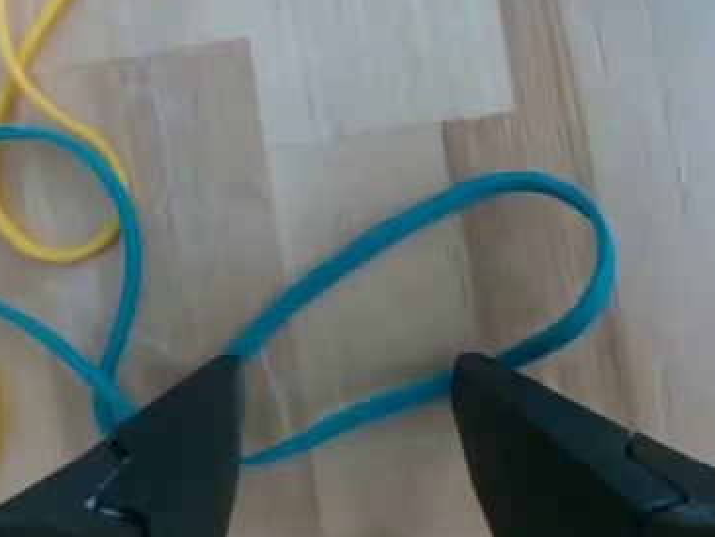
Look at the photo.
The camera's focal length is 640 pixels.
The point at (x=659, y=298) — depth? 9 cm
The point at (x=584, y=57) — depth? 9 cm
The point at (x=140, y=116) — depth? 9 cm
